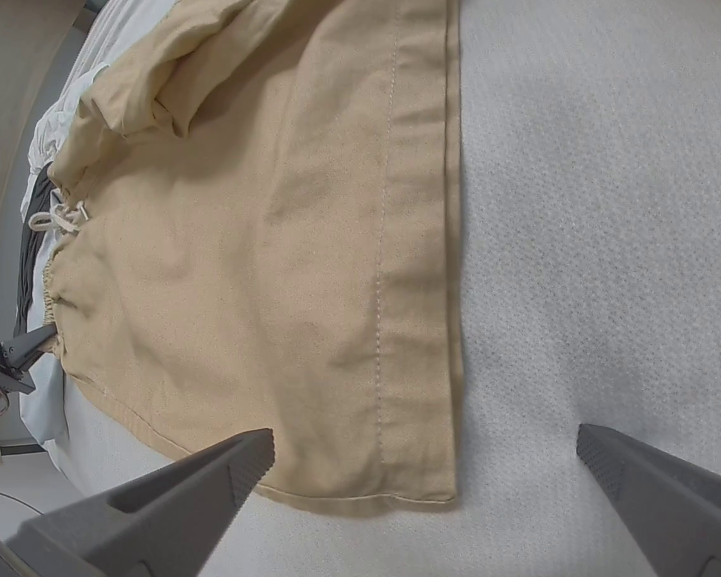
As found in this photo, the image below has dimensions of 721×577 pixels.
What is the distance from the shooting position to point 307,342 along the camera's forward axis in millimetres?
113

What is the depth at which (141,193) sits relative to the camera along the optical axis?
195mm

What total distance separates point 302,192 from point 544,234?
0.085 m

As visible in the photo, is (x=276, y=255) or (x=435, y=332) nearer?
(x=435, y=332)

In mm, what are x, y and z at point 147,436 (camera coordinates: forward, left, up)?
(179, 134, -90)

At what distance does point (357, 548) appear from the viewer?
0.359 feet

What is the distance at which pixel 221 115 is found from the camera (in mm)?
166

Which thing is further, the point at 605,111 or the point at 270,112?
the point at 270,112

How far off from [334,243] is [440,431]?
70 mm

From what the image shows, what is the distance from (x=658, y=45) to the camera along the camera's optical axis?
5.7 centimetres

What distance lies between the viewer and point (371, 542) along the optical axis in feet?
0.348

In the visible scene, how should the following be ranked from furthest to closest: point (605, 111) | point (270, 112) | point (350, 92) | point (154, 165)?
point (154, 165), point (270, 112), point (350, 92), point (605, 111)

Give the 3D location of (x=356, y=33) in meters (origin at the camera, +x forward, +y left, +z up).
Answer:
(0.112, 0.006, 0.103)

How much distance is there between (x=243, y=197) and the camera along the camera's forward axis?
15.0 cm

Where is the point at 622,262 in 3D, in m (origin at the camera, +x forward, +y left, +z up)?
(0.068, -0.067, 0.006)

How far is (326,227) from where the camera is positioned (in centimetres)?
11.5

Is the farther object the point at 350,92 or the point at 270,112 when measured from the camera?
the point at 270,112

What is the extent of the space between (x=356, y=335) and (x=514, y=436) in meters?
0.057

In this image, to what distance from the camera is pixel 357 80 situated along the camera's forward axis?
0.114 meters

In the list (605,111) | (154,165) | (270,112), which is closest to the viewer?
(605,111)

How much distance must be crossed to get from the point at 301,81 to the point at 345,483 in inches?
6.07

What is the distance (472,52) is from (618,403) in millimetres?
121

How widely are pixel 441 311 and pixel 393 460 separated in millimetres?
52
